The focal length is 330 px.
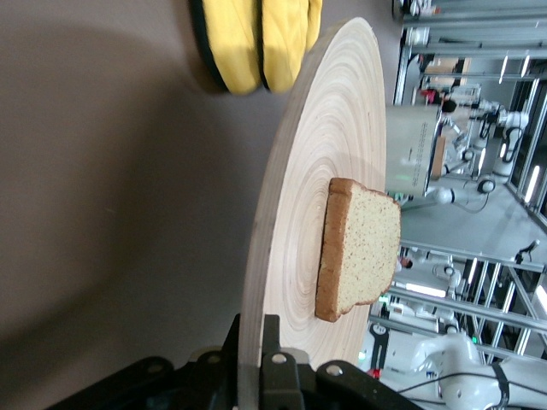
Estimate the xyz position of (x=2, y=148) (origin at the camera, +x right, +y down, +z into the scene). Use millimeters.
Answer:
(-103, -23, 124)

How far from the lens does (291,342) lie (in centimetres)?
22.9

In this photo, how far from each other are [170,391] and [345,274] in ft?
0.63

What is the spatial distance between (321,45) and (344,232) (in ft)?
0.47

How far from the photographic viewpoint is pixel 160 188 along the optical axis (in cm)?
20.7

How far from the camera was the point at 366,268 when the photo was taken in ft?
1.00

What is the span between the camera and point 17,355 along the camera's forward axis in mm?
142

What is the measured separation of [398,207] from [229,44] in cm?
23.4

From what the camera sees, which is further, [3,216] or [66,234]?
[66,234]

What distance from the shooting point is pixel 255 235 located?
12.6 centimetres

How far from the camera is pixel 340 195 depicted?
0.875 ft

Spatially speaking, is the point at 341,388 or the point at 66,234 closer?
the point at 341,388

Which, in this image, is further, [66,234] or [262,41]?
[262,41]

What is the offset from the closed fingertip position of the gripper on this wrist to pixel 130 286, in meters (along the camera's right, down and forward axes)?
(-0.076, -0.016, 0.032)

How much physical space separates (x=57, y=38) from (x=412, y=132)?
85.9 cm

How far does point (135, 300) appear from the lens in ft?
0.66

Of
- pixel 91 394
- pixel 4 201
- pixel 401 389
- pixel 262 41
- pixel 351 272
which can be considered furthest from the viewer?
pixel 401 389

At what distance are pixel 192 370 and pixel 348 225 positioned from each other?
186 mm

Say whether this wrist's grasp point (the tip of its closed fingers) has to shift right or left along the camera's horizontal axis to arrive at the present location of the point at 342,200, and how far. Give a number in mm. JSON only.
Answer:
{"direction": "right", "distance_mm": 63}

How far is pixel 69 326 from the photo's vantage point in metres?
0.16

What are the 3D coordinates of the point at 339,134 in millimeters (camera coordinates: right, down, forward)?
(50, -58, 261)

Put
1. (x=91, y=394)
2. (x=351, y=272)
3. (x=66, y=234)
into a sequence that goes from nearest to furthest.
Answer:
1. (x=91, y=394)
2. (x=66, y=234)
3. (x=351, y=272)

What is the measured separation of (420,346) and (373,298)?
2.405ft

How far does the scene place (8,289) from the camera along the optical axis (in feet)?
0.44

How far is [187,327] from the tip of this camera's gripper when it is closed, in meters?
0.11

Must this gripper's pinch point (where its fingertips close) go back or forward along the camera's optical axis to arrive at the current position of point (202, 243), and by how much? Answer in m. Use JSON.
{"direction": "forward", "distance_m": 0.092}

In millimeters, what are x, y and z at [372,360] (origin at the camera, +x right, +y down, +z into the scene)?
(271, 429, 929)
